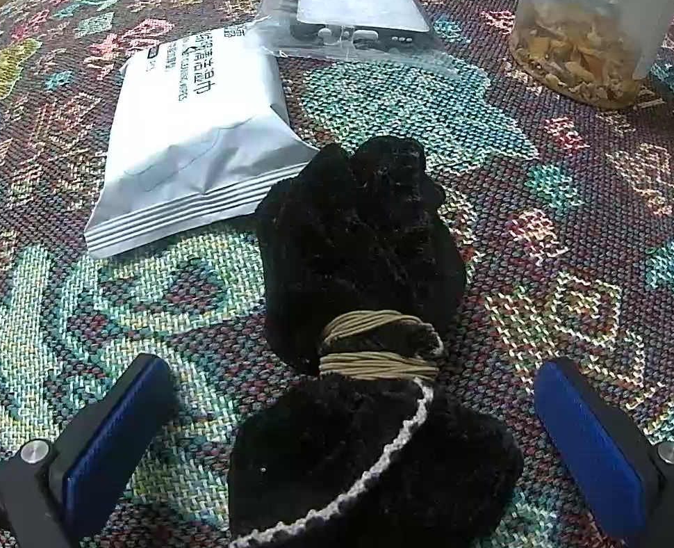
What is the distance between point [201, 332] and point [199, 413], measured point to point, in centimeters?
about 2.5 cm
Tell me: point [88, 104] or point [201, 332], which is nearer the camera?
point [201, 332]
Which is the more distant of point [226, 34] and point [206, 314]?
point [226, 34]
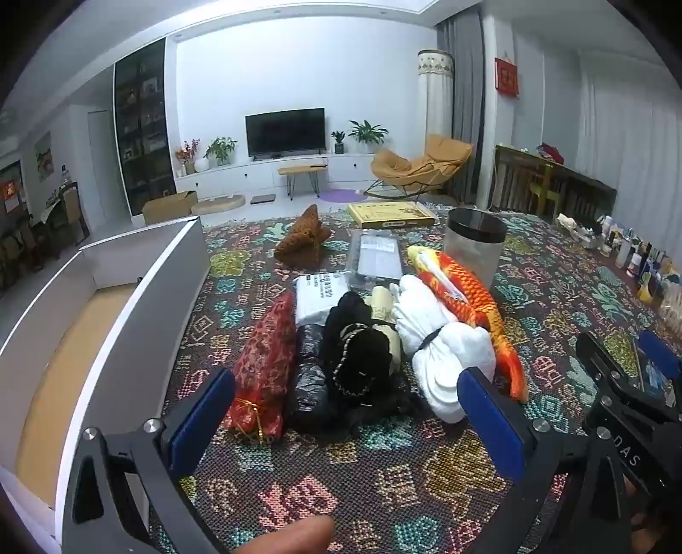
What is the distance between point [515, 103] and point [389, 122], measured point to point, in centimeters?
about 142.9 cm
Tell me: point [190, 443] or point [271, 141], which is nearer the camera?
point [190, 443]
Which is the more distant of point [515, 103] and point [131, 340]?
point [515, 103]
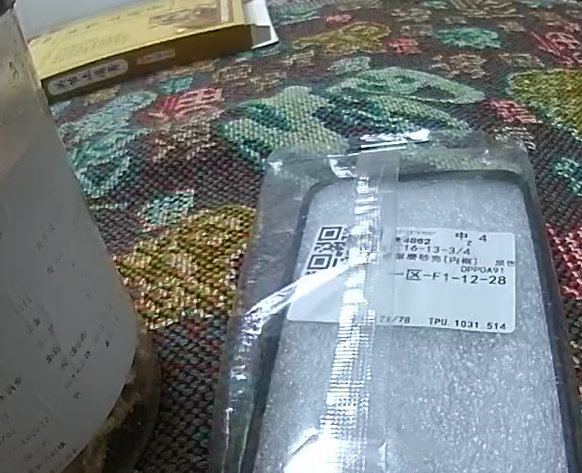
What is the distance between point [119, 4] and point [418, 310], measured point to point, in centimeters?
about 274.4 cm
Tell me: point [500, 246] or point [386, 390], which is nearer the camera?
point [386, 390]
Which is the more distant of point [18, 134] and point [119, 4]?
point [119, 4]
